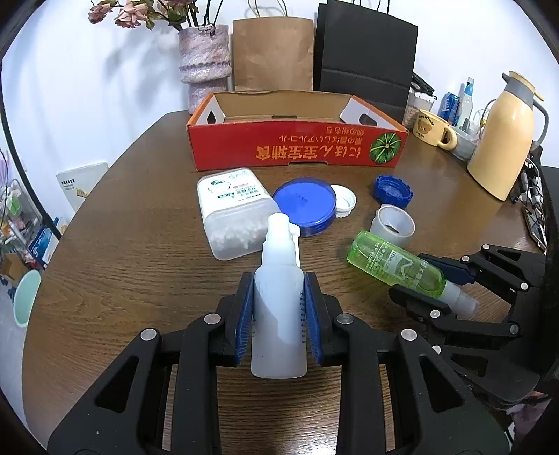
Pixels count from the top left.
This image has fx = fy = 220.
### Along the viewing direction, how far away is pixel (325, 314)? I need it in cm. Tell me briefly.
The estimated depth of pixel (325, 314) from the camera is 8.3 cm.

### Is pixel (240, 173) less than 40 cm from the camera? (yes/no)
yes

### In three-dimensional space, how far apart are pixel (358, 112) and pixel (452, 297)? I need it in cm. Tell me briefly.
The vector from pixel (358, 112) to pixel (452, 297) has a length of 40.6 cm.

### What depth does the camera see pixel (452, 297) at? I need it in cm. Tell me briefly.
From where the picture was taken, pixel (452, 297) is about 12.4 cm away.

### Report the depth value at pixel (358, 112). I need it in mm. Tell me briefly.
The range from the camera to pixel (358, 112) is 399 mm.

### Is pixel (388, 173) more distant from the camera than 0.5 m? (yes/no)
no

